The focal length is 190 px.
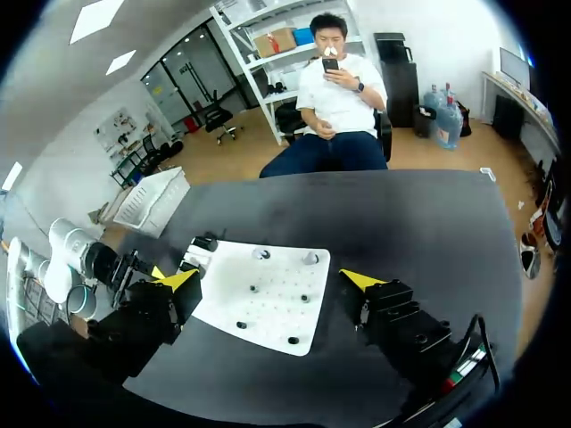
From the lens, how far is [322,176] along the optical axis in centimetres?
38.7

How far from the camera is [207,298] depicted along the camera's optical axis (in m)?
0.287

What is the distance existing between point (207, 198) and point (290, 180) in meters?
0.243

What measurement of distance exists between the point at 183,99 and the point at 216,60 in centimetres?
124.9

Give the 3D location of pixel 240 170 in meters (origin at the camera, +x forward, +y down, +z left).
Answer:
(2.053, -0.412, 0.387)

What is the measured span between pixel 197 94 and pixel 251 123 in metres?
1.811

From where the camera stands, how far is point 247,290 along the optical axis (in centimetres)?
27.4

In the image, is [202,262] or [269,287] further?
[202,262]

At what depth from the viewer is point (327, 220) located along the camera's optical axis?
312 millimetres

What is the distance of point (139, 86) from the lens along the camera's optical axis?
9.555ft

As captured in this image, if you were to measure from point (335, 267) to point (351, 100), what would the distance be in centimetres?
90.8

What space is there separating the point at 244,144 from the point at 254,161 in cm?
57.0

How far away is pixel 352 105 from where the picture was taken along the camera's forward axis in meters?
0.818

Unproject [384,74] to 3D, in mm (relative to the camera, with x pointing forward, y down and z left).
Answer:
(1214, -1254, -1028)

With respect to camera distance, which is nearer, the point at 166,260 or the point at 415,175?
the point at 415,175

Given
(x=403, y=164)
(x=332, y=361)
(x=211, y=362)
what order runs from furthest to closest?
(x=403, y=164), (x=211, y=362), (x=332, y=361)

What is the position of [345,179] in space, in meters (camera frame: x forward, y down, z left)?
(0.358, -0.056, -0.141)

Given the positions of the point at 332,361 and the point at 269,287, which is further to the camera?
the point at 269,287

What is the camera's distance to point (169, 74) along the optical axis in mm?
2962

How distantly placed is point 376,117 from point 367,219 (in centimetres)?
86.0

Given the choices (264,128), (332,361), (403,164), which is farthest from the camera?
(264,128)

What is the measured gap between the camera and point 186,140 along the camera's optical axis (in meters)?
4.069

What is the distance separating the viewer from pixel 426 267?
0.628 feet
